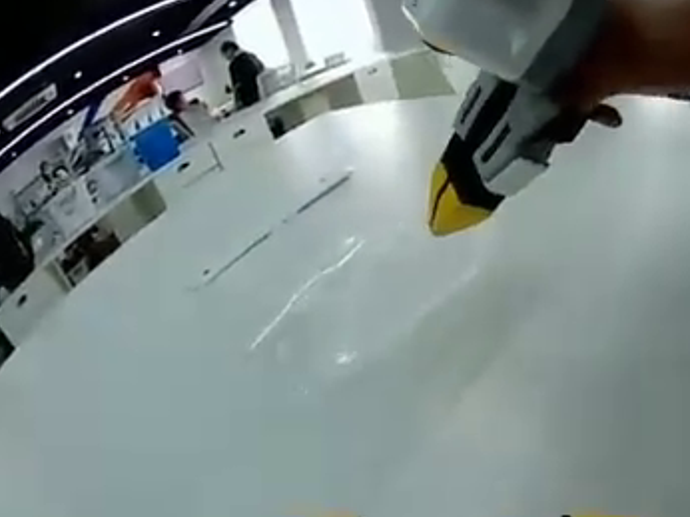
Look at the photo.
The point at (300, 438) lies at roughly 25.3 centimetres from the camera.
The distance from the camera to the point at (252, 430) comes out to 27.6 centimetres.
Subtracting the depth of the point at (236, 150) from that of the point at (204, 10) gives 329.4 centimetres.
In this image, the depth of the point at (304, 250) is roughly 48.5 centimetres.
